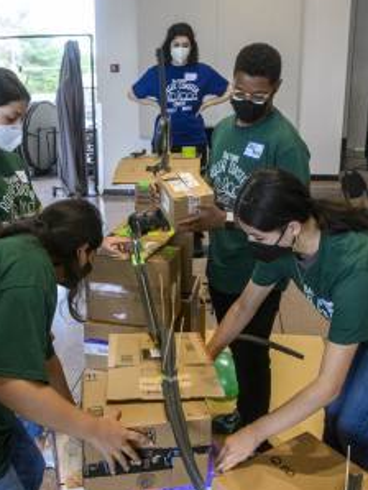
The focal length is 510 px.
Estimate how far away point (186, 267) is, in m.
2.034
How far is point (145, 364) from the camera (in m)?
1.276
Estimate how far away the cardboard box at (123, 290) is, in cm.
171.0
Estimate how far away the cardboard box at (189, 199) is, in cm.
162.0
